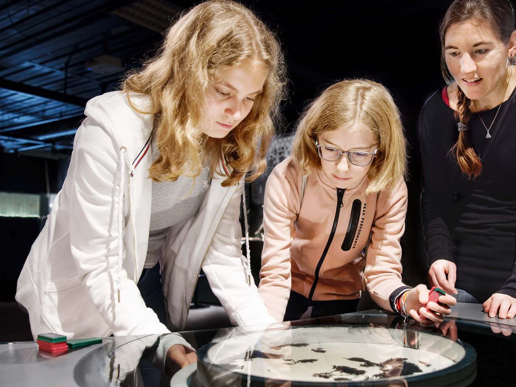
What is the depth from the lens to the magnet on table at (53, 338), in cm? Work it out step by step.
Opposite edges: (37, 336), (67, 340)
Actual size across the view ~ 4.4 cm
Size in pixels = sqrt((67 - 37)**2 + (340 - 336)**2) = 30 px
Focal length ~ 480 px
Distance = focal length * actual size / size in pixels = 480 * 4.4 / 30 = 70.4 cm
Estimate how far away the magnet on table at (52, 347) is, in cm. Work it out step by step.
Opposite edges: (38, 346), (68, 349)
Actual size across the view ~ 4.3 cm
Size in pixels = sqrt((68 - 38)**2 + (349 - 346)**2) = 30 px
Distance = focal length * actual size / size in pixels = 480 * 4.3 / 30 = 68.8 cm
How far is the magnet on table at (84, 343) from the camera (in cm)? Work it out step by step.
Opposite edges: (67, 345), (102, 339)
Actual size across the view ~ 5.3 cm
Size in pixels = sqrt((102 - 67)**2 + (345 - 339)**2) = 36 px
Distance = focal length * actual size / size in pixels = 480 * 5.3 / 36 = 70.7 cm
